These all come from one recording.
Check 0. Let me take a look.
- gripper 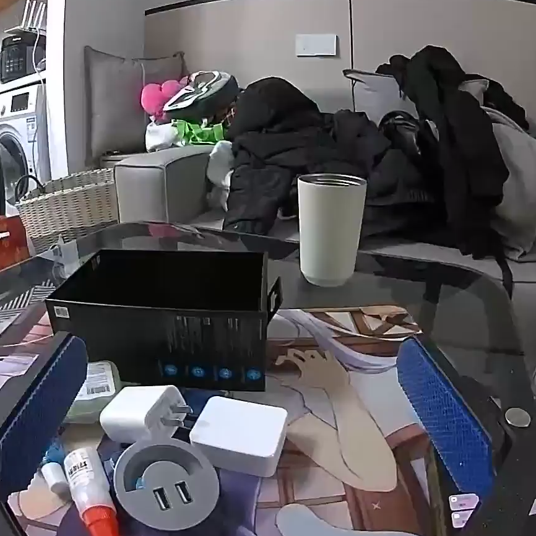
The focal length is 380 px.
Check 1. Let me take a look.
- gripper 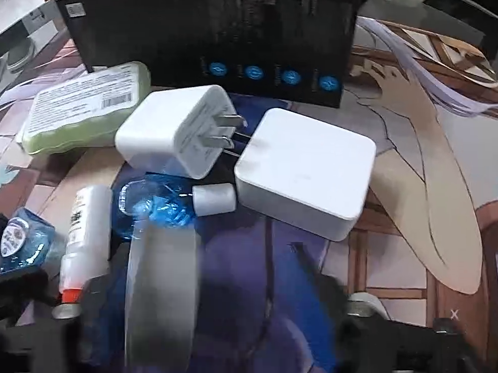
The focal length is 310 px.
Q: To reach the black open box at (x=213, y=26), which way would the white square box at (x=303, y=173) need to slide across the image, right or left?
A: left
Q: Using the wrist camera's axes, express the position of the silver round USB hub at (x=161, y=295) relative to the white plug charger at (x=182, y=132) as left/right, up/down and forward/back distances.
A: left by 3 millimetres, down by 54 millimetres and back by 37 millimetres
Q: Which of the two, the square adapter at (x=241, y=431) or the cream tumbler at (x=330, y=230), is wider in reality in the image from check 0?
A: the cream tumbler
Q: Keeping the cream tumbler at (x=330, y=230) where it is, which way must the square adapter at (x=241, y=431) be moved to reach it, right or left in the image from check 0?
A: right
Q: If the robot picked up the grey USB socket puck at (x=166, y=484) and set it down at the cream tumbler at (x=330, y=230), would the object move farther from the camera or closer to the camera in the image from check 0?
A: farther
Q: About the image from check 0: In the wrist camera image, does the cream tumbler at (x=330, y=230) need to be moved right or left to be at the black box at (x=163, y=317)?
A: left
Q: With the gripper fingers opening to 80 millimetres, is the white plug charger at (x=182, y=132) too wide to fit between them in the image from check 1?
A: no
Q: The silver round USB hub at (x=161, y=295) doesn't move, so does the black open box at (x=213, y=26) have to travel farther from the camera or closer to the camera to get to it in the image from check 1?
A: closer
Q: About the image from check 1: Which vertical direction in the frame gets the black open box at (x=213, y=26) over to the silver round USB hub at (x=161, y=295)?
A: down
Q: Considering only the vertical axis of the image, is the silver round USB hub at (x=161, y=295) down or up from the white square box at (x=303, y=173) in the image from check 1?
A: down
